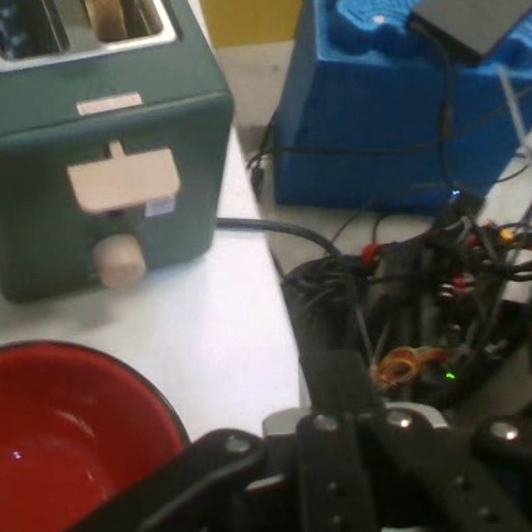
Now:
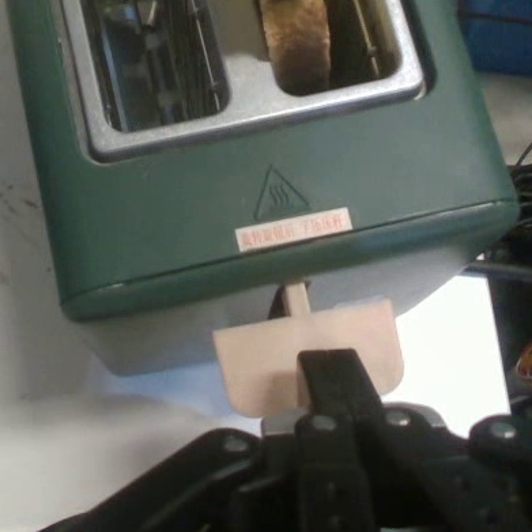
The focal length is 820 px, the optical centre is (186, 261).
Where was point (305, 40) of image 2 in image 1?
[110, 14]
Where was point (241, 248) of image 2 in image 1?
[81, 113]
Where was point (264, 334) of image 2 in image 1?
[99, 169]
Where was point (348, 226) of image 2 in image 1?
[140, 102]
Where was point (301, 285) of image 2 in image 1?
[118, 142]
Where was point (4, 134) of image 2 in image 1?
out of view
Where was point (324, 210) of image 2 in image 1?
[125, 93]
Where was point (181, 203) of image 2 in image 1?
[45, 93]
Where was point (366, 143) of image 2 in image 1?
[148, 64]
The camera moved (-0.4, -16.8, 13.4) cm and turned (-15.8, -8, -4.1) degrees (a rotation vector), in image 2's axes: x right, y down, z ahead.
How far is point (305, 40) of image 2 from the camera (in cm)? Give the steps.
In image 1: (110, 14)
Lens distortion: small
With the camera's turn undone = (110, 14) rotated by (15.8, 8, 4.1) degrees = (252, -263)
Disparity in y = -263 - 40 = -303 px
Pixels from centre = -263 - 261 = -524 px
Depth = (focal length * move down - pixels from centre * move ahead) / disparity = (820 * (-16.8) - (-524) * 13.4) / (-303) = (-13776 - (-7021.6)) / (-303) = -6754.4 / (-303) = 22.3 cm
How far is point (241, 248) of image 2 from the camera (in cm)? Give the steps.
In image 1: (81, 113)
Lens distortion: small
With the camera's turn undone = (81, 113) rotated by (15.8, 8, 4.1) degrees = (213, -141)
Disparity in y = -141 - 248 = -389 px
Pixels from centre = -141 - 261 = -402 px
Depth = (focal length * move down - pixels from centre * move ahead) / disparity = (820 * (-16.8) - (-402) * 13.4) / (-389) = (-13776 - (-5386.8)) / (-389) = -8389.2 / (-389) = 21.6 cm
